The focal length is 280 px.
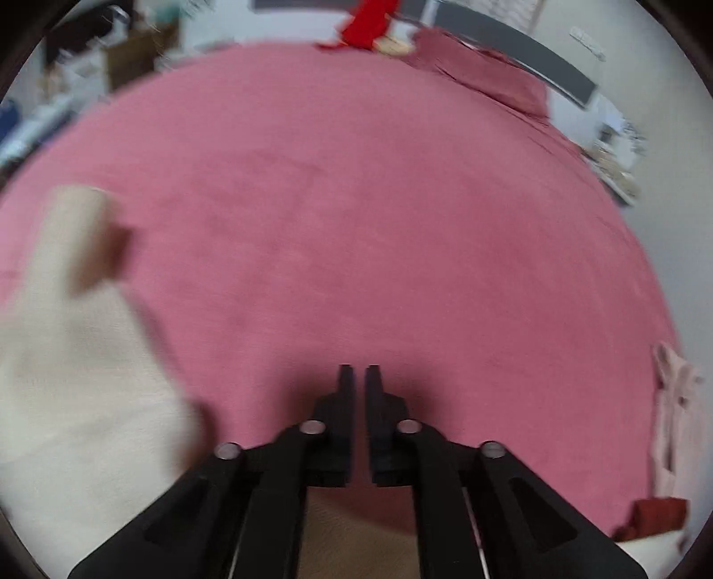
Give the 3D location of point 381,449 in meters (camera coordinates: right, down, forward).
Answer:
(0.007, 0.043, 0.072)

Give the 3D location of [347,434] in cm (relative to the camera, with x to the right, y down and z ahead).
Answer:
(-0.3, 4.1, 7.8)

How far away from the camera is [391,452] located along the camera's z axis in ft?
0.23

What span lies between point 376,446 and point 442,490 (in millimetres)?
28

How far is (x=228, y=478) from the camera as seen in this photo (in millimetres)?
53

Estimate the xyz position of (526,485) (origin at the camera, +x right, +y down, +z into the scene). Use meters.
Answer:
(0.042, 0.046, 0.047)

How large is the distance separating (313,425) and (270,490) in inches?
1.17

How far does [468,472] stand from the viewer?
0.203 ft

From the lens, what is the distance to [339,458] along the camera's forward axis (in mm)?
69

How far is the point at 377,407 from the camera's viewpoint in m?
0.09

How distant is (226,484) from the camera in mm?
51

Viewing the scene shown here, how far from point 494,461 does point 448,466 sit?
0.049 feet

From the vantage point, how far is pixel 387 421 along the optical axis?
82 mm

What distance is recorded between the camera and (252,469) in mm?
61

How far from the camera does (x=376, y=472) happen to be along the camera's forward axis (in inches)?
2.57
